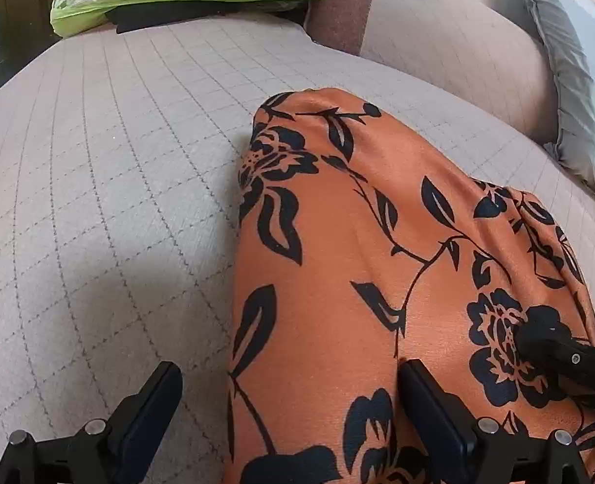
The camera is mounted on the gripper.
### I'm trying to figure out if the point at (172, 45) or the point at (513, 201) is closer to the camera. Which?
point at (513, 201)

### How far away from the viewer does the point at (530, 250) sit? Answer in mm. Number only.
145

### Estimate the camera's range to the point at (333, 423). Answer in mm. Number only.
63

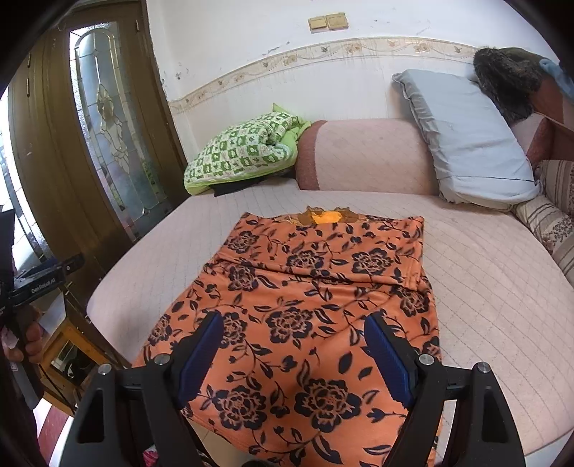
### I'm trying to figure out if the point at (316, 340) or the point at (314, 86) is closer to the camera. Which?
point at (316, 340)

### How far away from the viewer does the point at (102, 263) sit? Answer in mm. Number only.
830

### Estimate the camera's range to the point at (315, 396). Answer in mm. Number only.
227

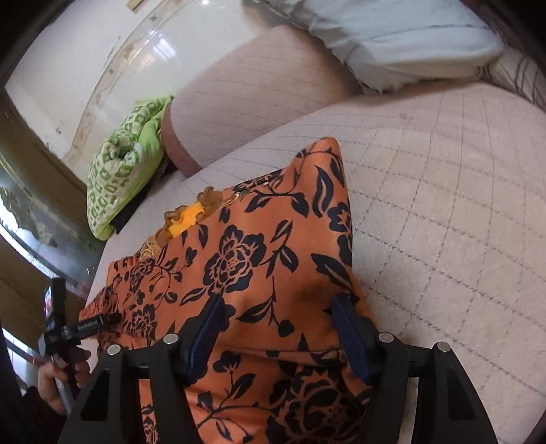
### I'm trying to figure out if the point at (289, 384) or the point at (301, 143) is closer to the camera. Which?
point at (289, 384)

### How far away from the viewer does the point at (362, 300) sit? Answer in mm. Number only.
112

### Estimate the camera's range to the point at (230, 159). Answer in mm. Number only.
400

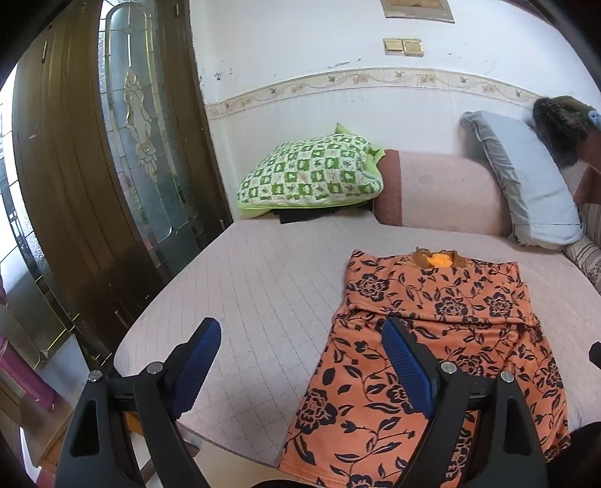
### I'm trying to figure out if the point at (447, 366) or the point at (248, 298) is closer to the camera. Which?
point at (447, 366)

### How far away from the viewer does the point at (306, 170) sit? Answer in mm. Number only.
676

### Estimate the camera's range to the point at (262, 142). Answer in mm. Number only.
1095

